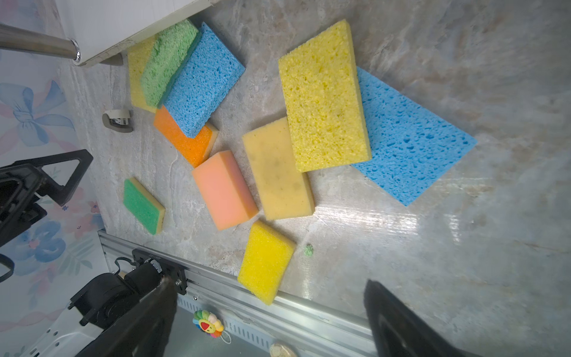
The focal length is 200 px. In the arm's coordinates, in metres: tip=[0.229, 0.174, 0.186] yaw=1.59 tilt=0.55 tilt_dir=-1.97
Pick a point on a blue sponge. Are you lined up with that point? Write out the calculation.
Blue sponge: at (417, 144)
Spot straight below the gripper: (338, 189)
Offset right in the picture ~ 0.069 m
Offset up in the picture ~ 0.055 m
Picture right, in the arm's axes = (cos(yaw), sin(yaw)) = (cos(1.59), sin(1.59)) = (-0.019, 1.000)
Picture up, in the arm's axes = (-sin(yaw), cos(yaw)) = (-1.000, -0.019)
Move = offset right * picture right + offset up * picture up = 0.069 * (-0.019, 1.000) + 0.055 * (-1.000, -0.019) = (-0.056, 0.068) m
New position = tip + move = (0.229, 0.174) + (-0.056, 0.068) = (0.173, 0.242) m
Length of the move = sqrt((-0.056)**2 + 0.068**2) = 0.088 m
Lined up (within 0.02 m)? 0.088 >= 0.02, so no
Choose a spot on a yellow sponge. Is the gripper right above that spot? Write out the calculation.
Yellow sponge: at (318, 68)
Spot straight below the gripper: (338, 189)
Offset right in the picture ~ -0.023 m
Offset up in the picture ~ 0.121 m
Picture right, in the arm's axes = (cos(yaw), sin(yaw)) = (cos(1.59), sin(1.59)) = (-0.019, 1.000)
Picture up, in the arm's axes = (-sin(yaw), cos(yaw)) = (-1.000, -0.019)
Move = offset right * picture right + offset up * picture up = -0.023 * (-0.019, 1.000) + 0.121 * (-1.000, -0.019) = (-0.121, -0.025) m
New position = tip + move = (0.229, 0.174) + (-0.121, -0.025) = (0.108, 0.149) m
Length of the move = sqrt((-0.121)**2 + (-0.025)**2) = 0.124 m
Lined up (within 0.02 m)? 0.124 >= 0.02, so no
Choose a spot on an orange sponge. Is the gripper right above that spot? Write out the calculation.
Orange sponge: at (195, 148)
Spot straight below the gripper: (338, 189)
Offset right in the picture ~ -0.214 m
Offset up in the picture ~ 0.038 m
Picture right, in the arm's axes = (cos(yaw), sin(yaw)) = (cos(1.59), sin(1.59)) = (-0.019, 1.000)
Picture up, in the arm's axes = (-sin(yaw), cos(yaw)) = (-1.000, -0.019)
Move = offset right * picture right + offset up * picture up = -0.214 * (-0.019, 1.000) + 0.038 * (-1.000, -0.019) = (-0.034, -0.215) m
New position = tip + move = (0.229, 0.174) + (-0.034, -0.215) = (0.195, -0.041) m
Length of the move = sqrt((-0.034)**2 + (-0.215)**2) = 0.218 m
Lined up (within 0.02 m)? 0.218 >= 0.02, so no
